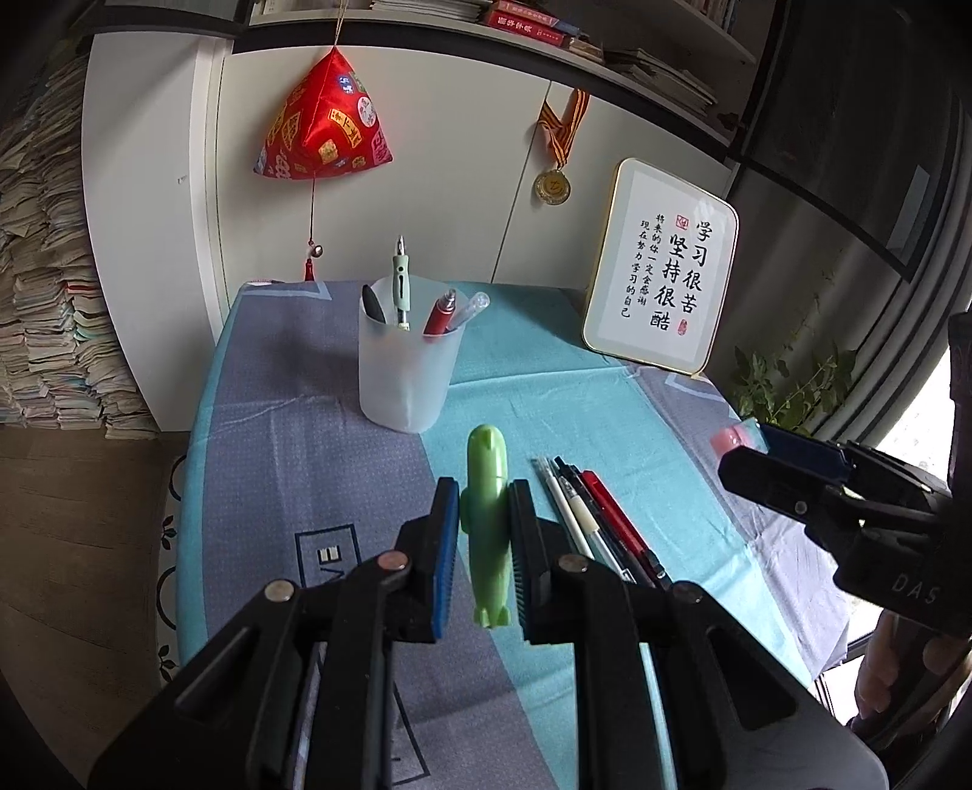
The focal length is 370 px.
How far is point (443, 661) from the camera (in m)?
0.168
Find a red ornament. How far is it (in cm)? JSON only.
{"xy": [324, 130], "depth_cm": 30.8}
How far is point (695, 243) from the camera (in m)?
0.385
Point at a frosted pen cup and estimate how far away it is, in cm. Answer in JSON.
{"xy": [403, 364], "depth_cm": 23.1}
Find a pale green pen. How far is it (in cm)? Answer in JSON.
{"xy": [486, 486], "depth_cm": 11.6}
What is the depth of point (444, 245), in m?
0.631
